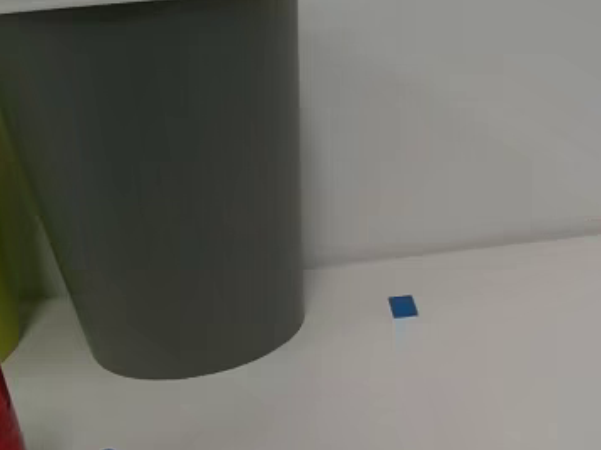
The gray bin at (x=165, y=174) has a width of 16.0cm.
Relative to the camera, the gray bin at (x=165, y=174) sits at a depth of 37.1cm.
